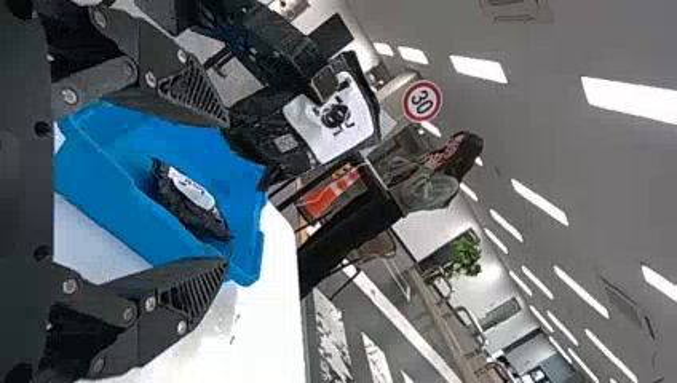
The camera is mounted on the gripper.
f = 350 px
Let me know the depth of pixel (265, 339). Spell it out. Forty-seven centimetres.
Given pixel (527, 42) and pixel (609, 106), return the one farther from the camera. Pixel (527, 42).
what is distance of pixel (334, 331) to the camera
Spell it out. Two hundred fifty-nine centimetres.
Along the viewing direction, how far away is pixel (211, 169)? Spell it out. Sixty-one centimetres.
how far away is pixel (610, 40) from the camera in this shot
Spell it out. Two hundred thirty centimetres.
What's the z-distance of pixel (645, 324) from the camera? Spell it out. Four hundred eight centimetres.
how far between pixel (211, 169) and pixel (334, 331)
Spell it out. Two hundred twenty-seven centimetres.
How much is the distance from pixel (527, 42) to pixel (265, 339)? Spell it out. Three hundred forty-two centimetres.
